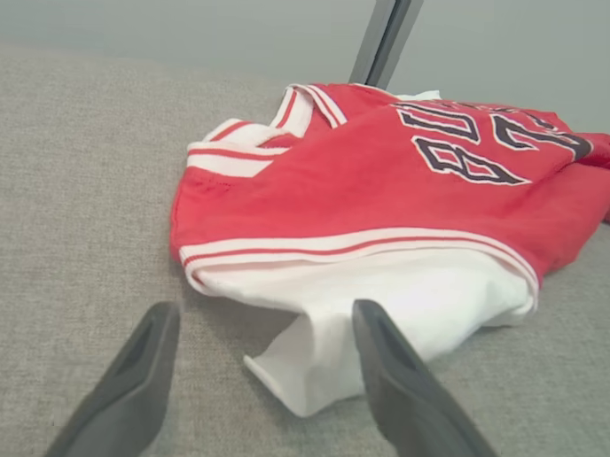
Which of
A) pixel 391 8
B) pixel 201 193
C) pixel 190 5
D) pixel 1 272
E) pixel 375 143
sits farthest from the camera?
pixel 391 8

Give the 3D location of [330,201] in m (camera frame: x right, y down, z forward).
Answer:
(0.011, -0.011, 0.196)

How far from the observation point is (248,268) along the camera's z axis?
0.492 feet

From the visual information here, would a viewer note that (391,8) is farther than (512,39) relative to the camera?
No

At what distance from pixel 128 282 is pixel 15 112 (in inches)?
5.30

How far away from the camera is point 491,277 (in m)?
0.159

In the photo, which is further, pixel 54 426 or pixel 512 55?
pixel 512 55

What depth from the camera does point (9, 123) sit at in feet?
0.692

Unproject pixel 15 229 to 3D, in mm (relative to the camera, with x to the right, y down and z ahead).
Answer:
(-109, 0, 158)

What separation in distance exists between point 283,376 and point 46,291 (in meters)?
0.086

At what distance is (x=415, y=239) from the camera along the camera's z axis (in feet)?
0.579

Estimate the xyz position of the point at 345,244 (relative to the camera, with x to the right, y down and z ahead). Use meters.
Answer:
(0.016, 0.007, 0.171)

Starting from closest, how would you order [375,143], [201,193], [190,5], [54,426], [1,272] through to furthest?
[54,426] → [1,272] → [201,193] → [375,143] → [190,5]

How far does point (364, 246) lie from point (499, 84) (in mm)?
717

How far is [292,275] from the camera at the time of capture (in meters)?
0.150

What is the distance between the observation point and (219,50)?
0.621 meters

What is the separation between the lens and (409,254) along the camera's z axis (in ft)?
0.545

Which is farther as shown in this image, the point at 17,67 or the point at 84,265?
the point at 17,67

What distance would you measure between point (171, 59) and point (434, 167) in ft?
1.596

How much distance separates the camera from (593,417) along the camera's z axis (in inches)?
6.51

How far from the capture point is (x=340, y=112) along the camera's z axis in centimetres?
30.1

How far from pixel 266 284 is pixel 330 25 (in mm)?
584

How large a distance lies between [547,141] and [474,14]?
18.94 inches
